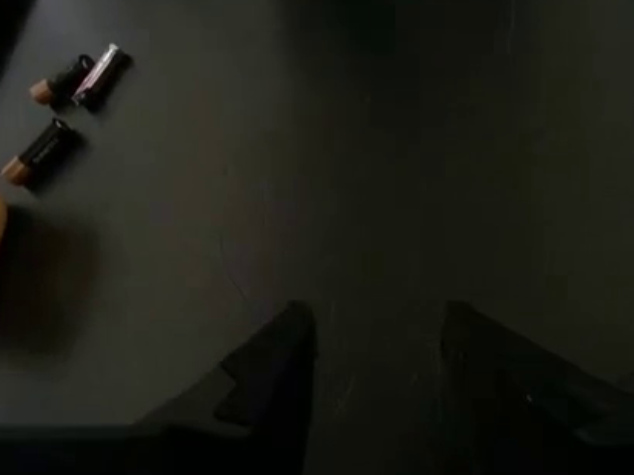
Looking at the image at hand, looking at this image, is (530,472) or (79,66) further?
(79,66)

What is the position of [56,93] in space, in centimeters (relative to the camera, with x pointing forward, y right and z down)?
(32.5, -17.0, -9.4)

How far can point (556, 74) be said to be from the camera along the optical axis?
0.159 m

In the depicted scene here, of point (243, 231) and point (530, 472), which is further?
point (243, 231)

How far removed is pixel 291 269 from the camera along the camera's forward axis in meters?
0.184

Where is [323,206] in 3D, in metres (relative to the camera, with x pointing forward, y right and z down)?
(0.188, 0.003, -0.012)

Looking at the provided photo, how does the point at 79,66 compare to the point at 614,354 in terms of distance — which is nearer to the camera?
the point at 614,354

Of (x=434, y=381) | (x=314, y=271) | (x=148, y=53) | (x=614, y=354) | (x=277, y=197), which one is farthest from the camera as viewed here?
(x=148, y=53)

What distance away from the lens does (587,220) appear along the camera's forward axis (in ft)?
0.454

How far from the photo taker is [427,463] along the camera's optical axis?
0.137 m

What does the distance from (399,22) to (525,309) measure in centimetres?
12.9

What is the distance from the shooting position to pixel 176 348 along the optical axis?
0.199 m

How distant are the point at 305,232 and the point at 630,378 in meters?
0.112

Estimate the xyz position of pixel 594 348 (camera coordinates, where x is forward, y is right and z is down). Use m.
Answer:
(0.126, 0.072, 0.029)

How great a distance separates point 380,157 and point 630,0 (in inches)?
3.68

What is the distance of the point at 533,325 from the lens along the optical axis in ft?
0.446

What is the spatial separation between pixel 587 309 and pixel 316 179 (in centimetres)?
10.5

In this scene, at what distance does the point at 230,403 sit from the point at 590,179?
0.410 ft

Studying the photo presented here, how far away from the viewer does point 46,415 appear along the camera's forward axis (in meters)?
0.223

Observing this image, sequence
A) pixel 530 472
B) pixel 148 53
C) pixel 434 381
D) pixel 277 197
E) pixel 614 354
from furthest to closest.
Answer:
pixel 148 53 → pixel 277 197 → pixel 434 381 → pixel 614 354 → pixel 530 472

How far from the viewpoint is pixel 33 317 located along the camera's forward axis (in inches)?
10.13

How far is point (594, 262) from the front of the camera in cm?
13.4
